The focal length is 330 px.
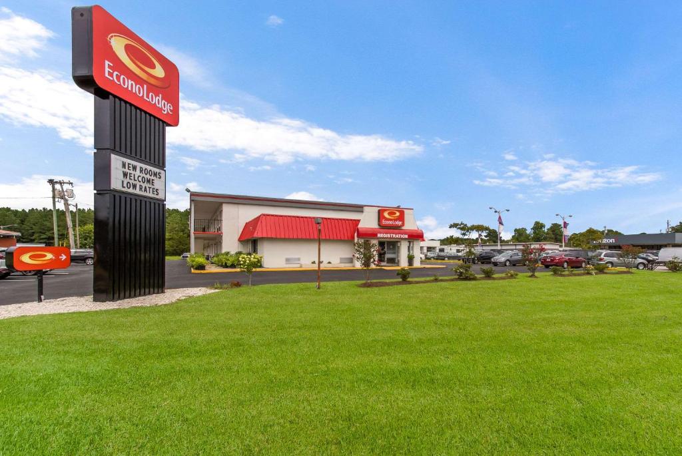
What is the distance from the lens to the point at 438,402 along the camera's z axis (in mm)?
3762

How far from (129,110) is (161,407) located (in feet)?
36.9

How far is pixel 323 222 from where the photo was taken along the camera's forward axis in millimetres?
29672

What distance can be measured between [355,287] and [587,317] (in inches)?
313

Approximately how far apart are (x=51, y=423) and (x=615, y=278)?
70.2ft

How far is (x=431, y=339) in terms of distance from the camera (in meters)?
6.19

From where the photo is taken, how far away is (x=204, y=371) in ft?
15.4

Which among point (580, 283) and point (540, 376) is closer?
point (540, 376)

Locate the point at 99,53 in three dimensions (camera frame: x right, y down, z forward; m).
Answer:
(-7.62, -5.51, 10.30)

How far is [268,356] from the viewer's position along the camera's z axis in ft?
17.3

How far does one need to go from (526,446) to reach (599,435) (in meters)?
0.82

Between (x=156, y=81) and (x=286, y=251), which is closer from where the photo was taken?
(x=156, y=81)

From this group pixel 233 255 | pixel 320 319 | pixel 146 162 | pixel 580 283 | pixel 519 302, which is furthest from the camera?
pixel 233 255

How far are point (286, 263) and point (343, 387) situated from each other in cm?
2415

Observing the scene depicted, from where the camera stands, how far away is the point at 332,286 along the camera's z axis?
14195mm

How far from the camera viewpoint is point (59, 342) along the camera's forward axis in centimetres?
602

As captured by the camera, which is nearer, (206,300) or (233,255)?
(206,300)

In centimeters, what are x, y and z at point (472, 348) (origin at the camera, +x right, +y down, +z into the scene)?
(227, 208, 564)

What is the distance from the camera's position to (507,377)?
443cm

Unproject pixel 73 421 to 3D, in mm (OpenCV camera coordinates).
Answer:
(-2776, 2005, 3387)

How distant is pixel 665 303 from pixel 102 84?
61.2 feet

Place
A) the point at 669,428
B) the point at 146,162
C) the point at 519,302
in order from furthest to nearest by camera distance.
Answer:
the point at 146,162 → the point at 519,302 → the point at 669,428

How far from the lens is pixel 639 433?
321cm
